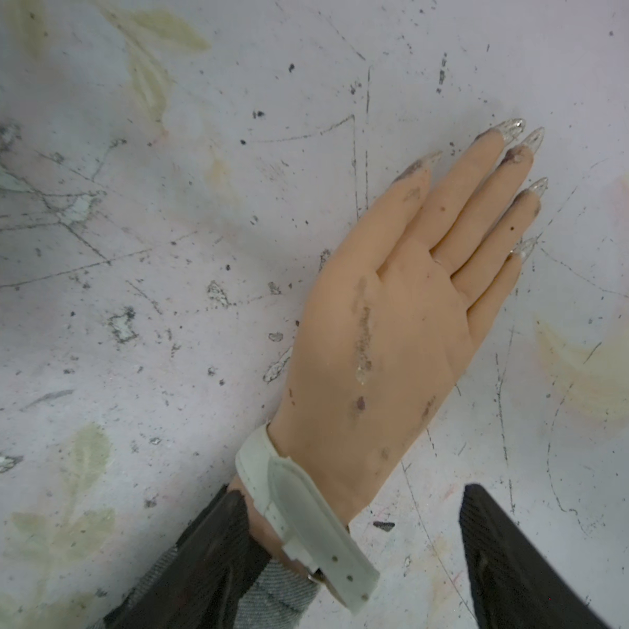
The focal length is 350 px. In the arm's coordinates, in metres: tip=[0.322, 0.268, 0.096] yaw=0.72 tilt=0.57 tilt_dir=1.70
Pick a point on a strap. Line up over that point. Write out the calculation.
Strap: pixel (290, 503)
Where the gripper would land: (317, 453)
Offset right in the picture: about -0.012 m
Offset up in the picture: about -0.009 m
Picture right, in the arm's axes = (cos(yaw), sin(yaw)) = (cos(0.72), sin(0.72)) = (0.752, 0.659)
Picture up, in the arm's axes = (-sin(yaw), cos(yaw)) = (-0.659, 0.752)
Move = offset right * picture right + offset up * picture up = -0.012 * (0.752, 0.659) + (-0.009) * (-0.659, 0.752) = (-0.003, -0.015) m
Goal = tip + move = (0.322, 0.268) + (-0.003, -0.015) = (0.319, 0.253) m
Distance to move = sqrt((-0.003)^2 + (-0.015)^2) = 0.015 m
Lined up before the move (within 0.02 m)? 0.015 < 0.02, so yes
